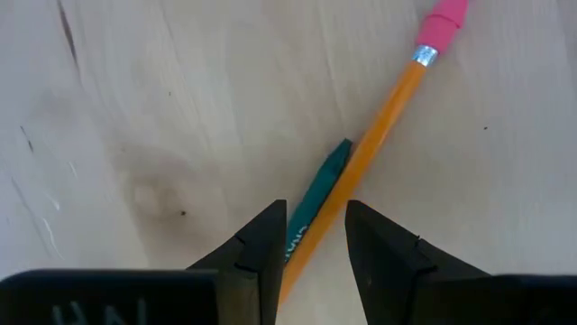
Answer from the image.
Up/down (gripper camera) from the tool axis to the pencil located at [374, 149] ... up
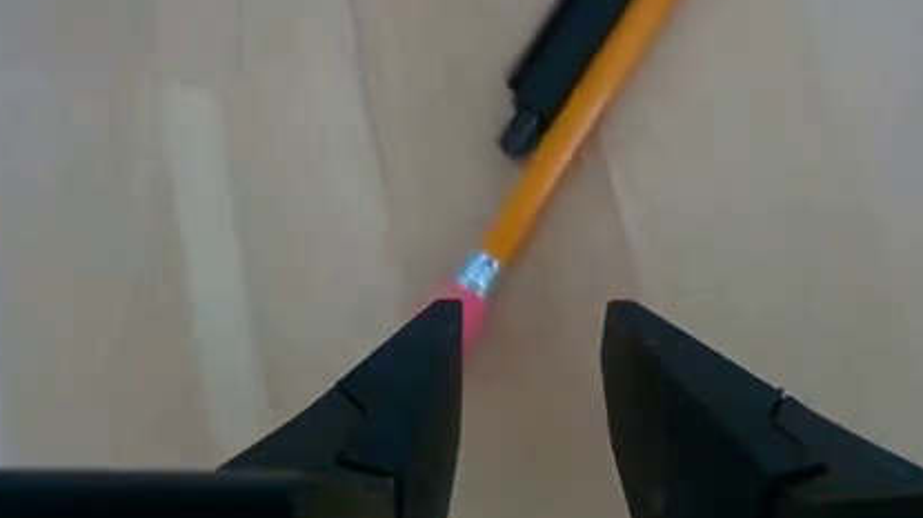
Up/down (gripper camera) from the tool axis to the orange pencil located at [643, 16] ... up
